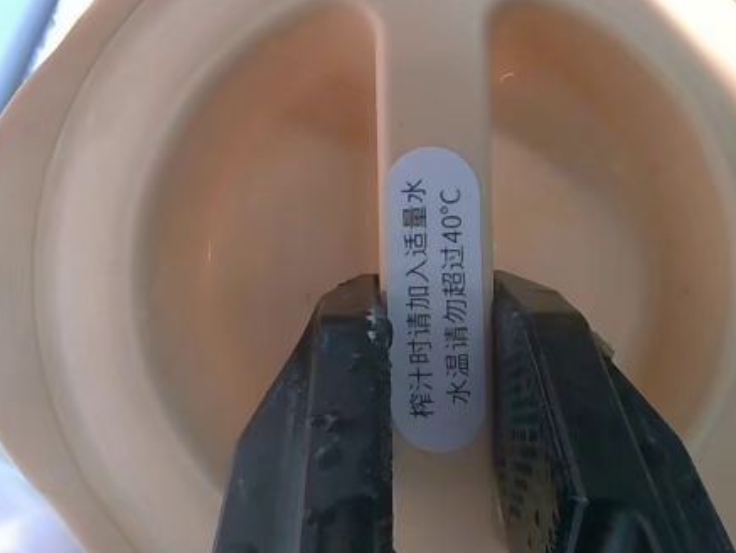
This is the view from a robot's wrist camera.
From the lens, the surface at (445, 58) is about 0.097m away.
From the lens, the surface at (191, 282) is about 0.110m away.
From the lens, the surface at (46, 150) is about 0.100m away.
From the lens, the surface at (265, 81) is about 0.108m away.
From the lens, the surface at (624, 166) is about 0.115m away.
